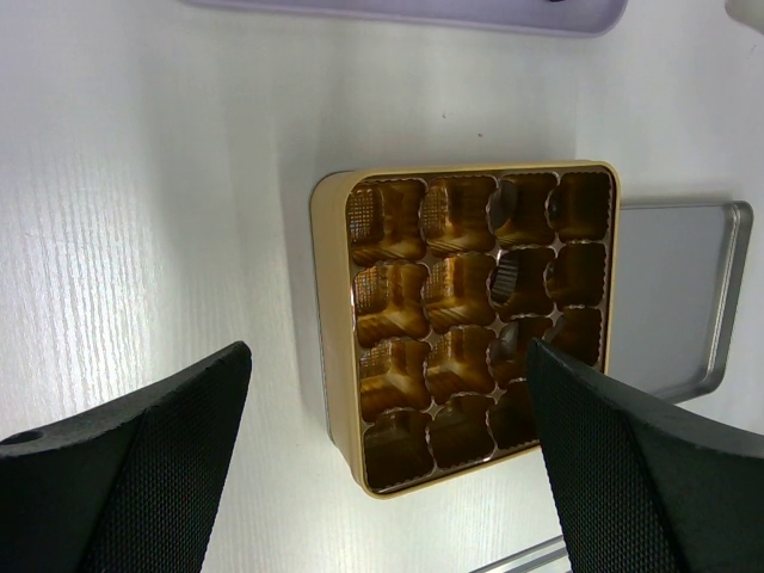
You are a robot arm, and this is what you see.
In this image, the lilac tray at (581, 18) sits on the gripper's right.
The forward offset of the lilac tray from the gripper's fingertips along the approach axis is twenty-six centimetres.
